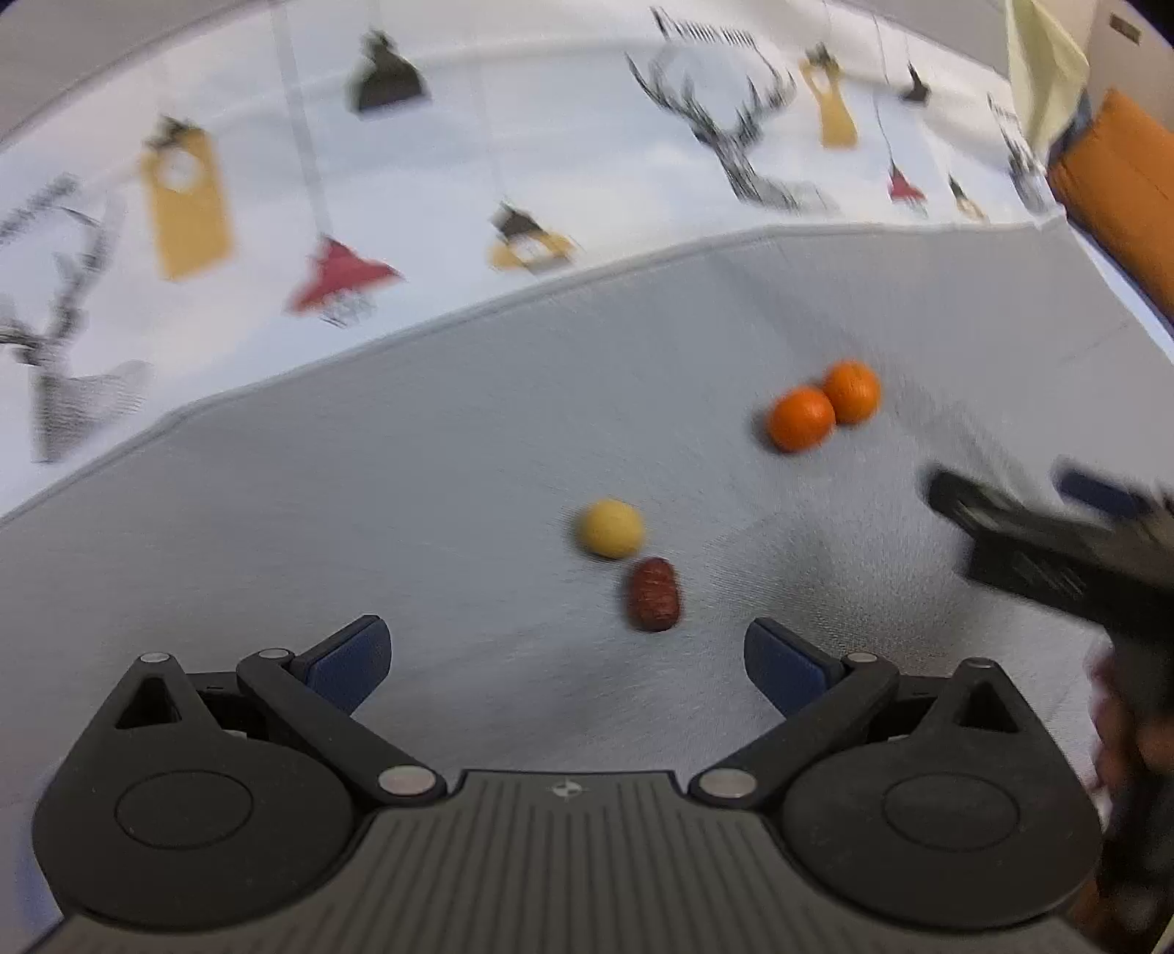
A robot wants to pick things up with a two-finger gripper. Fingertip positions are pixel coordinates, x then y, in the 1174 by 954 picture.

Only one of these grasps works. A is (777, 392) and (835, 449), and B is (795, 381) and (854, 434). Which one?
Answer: A

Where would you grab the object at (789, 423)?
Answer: [[756, 399], [841, 451]]

